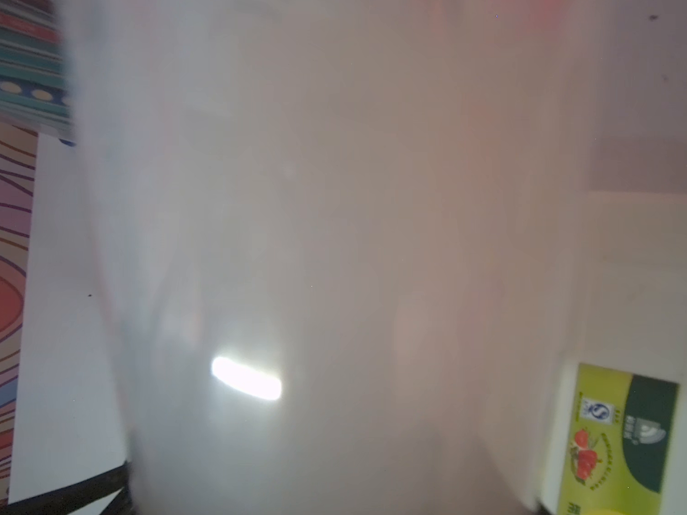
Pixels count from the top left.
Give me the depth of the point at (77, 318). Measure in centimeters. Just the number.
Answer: 31.2
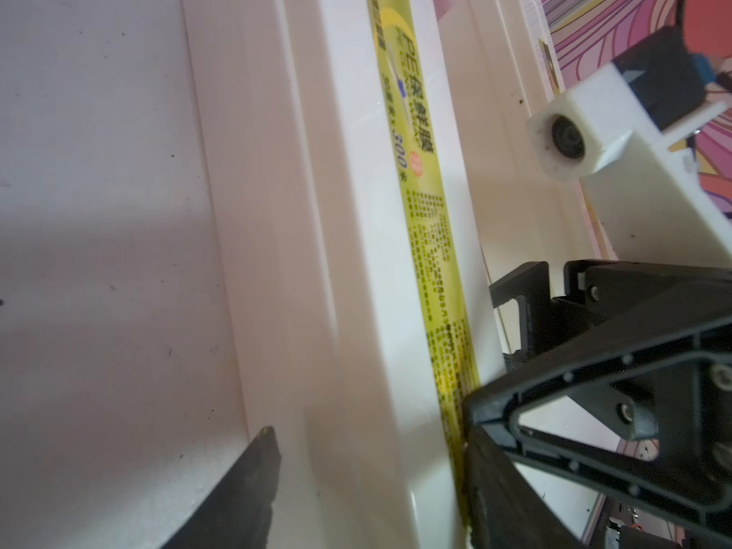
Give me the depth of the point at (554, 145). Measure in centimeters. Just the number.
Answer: 13.6
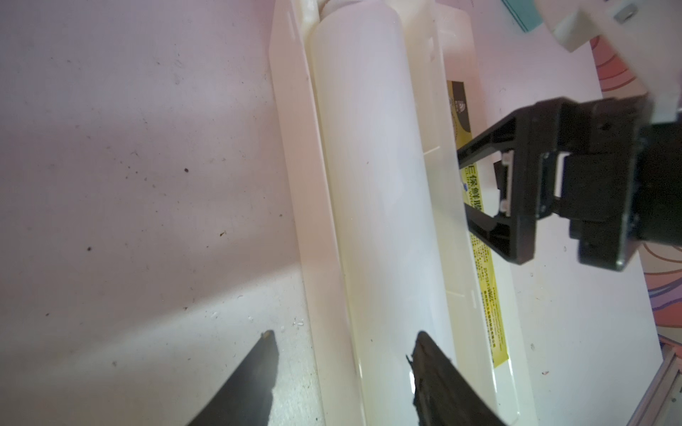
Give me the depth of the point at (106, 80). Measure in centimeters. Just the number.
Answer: 12.4
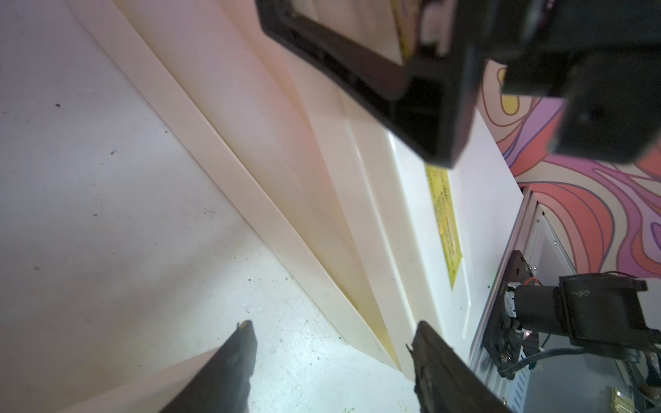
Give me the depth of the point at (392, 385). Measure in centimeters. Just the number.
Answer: 22.9
